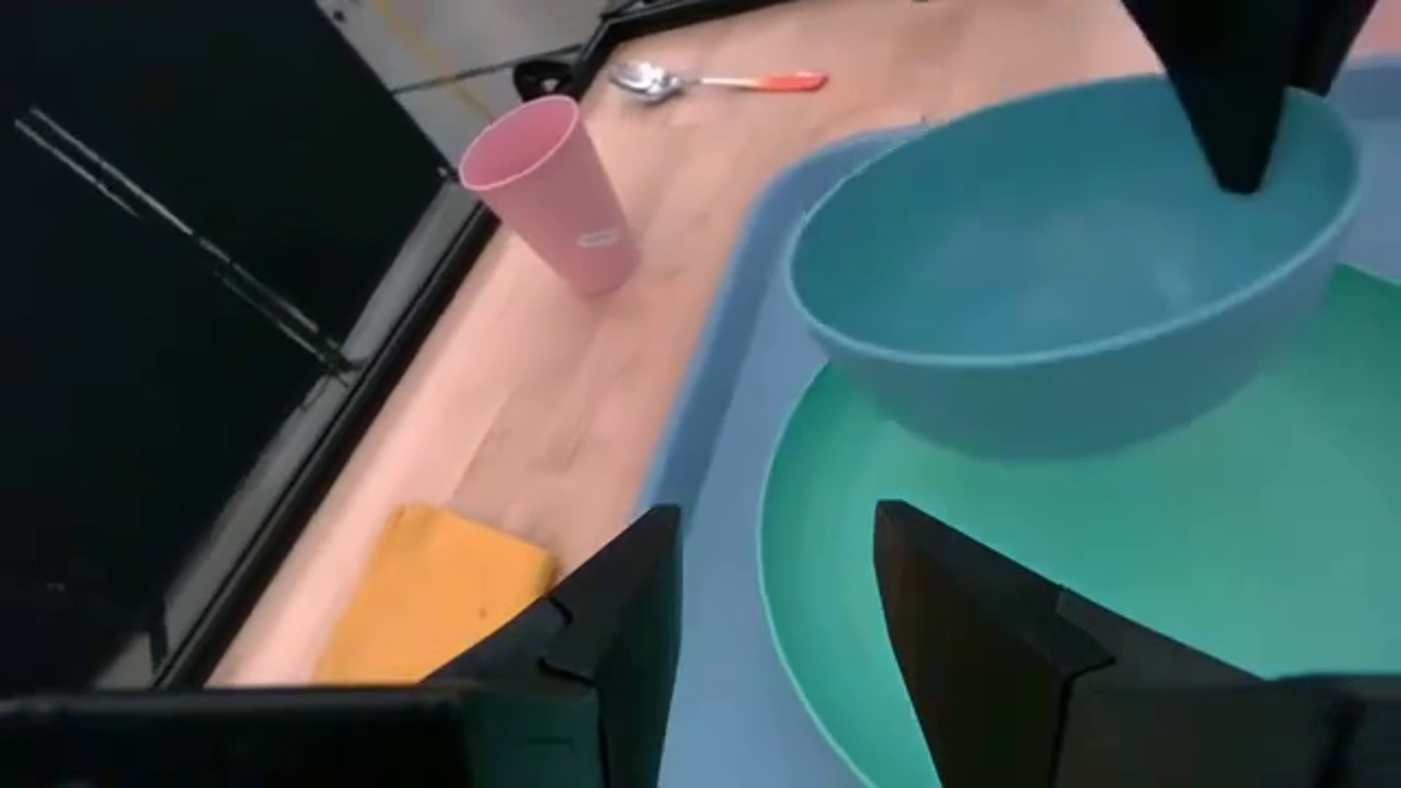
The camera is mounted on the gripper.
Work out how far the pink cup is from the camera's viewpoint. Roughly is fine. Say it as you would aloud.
Forty-three centimetres.
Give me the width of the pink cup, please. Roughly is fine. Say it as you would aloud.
Seven centimetres.
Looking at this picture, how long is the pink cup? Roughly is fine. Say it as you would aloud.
Twelve centimetres.
